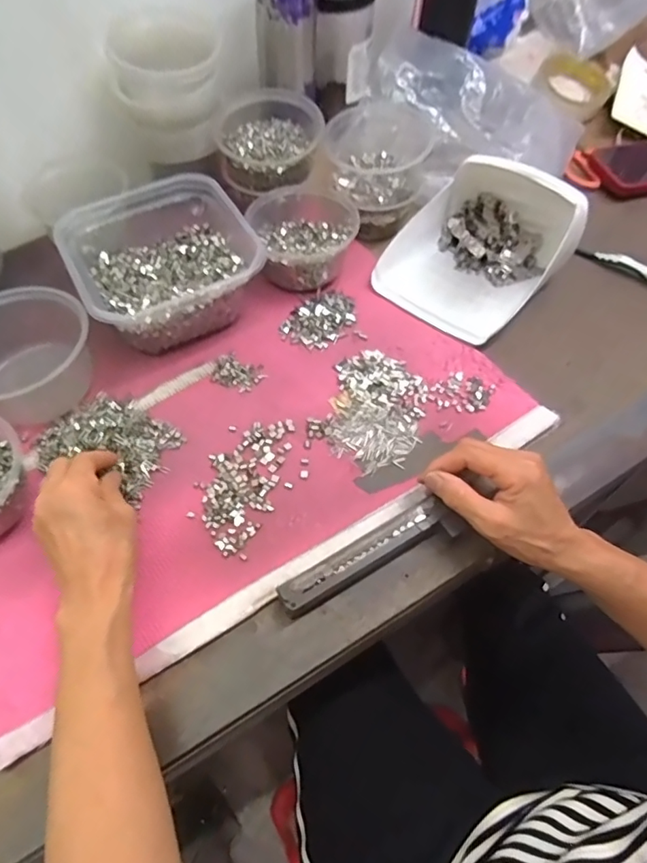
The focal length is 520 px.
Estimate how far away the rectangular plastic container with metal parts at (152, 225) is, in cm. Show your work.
Edges: (78, 296), (253, 230)
Actual size ≈ 19.1 cm
Size in the image = √((253 − 78)² + (296 − 230)²) = 187 px
Depth = focal length × actual size ÷ size in the image = 520 × 19.1 ÷ 187 = 53.1 cm
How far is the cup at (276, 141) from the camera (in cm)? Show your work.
Edges: (216, 136), (321, 136)
Actual size ≈ 11.9 cm
Size in the image = 321 − 216 = 105 px
Depth = focal length × actual size ÷ size in the image = 520 × 11.9 ÷ 105 = 58.9 cm
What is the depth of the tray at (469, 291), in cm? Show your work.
Edges: (549, 174), (417, 318)
Actual size ≈ 20.0 cm
Size in the image = √((549 − 417)² + (318 − 174)²) = 195 px
Depth = focal length × actual size ÷ size in the image = 520 × 20.0 ÷ 195 = 53.3 cm
